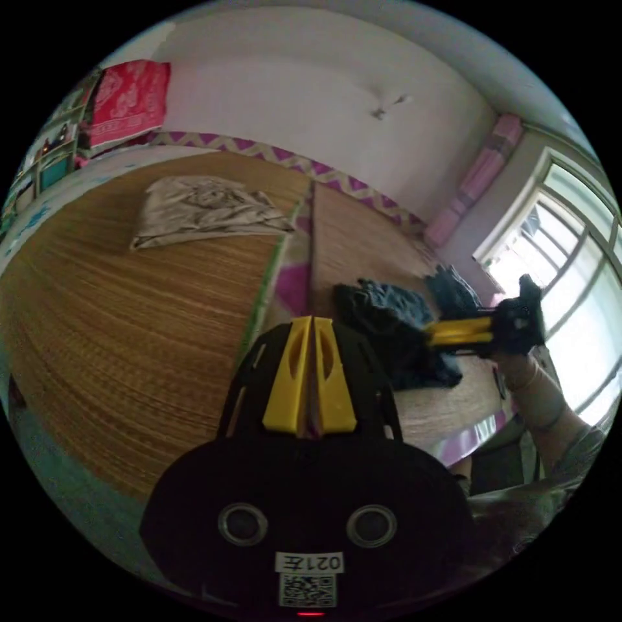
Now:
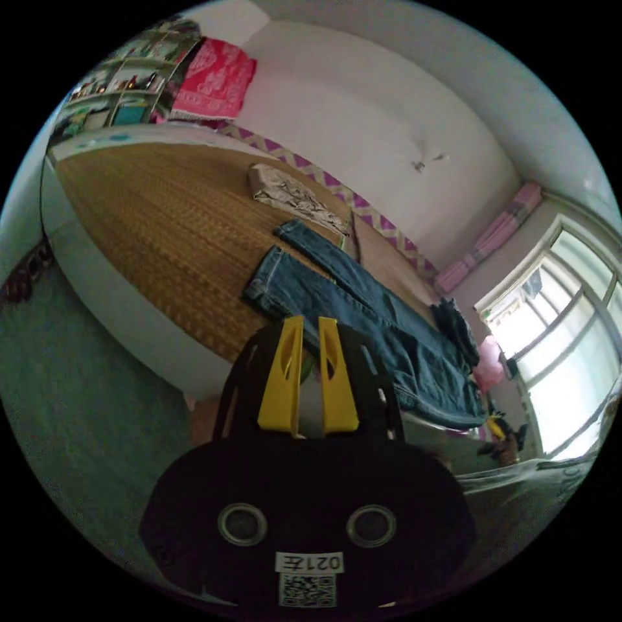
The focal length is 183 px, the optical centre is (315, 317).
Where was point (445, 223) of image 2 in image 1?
[423, 170]
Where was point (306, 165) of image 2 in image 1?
[251, 146]
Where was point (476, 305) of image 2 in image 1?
[475, 254]
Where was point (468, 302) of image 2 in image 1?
[465, 252]
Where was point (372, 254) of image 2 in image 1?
[336, 236]
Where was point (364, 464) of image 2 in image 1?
on the gripper
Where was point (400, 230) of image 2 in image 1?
[373, 188]
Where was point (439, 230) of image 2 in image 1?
[418, 179]
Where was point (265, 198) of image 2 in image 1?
[149, 240]
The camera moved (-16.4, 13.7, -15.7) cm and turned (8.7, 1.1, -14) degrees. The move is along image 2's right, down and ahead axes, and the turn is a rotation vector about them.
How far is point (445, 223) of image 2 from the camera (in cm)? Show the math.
Same point in image 1: (423, 170)
Lens distortion: too large to triangulate
Estimated depth ≈ 172.8 cm
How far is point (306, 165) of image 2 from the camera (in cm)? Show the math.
Same point in image 1: (251, 146)
Lens distortion: too large to triangulate
Estimated depth ≈ 162.9 cm
